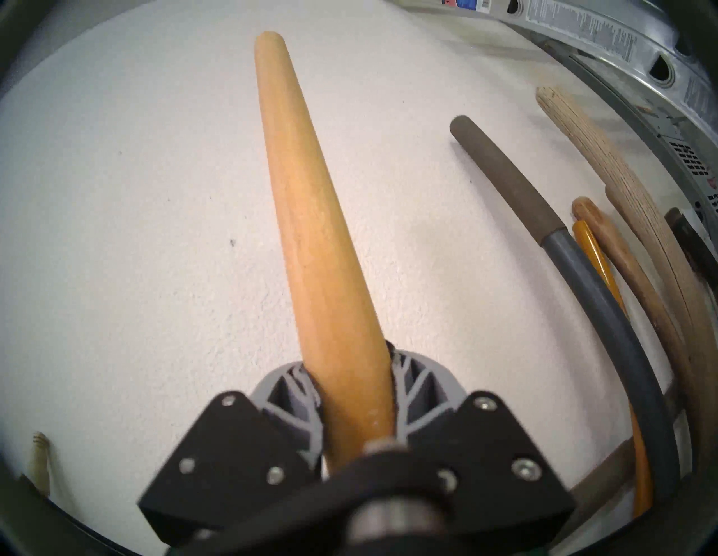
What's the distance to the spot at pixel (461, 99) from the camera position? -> It's 47.2 centimeters away.
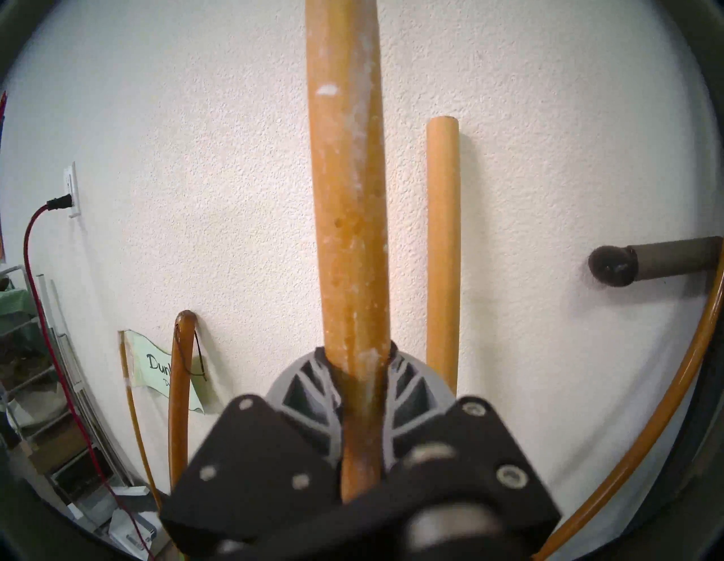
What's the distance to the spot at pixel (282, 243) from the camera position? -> It's 35.0 centimeters away.
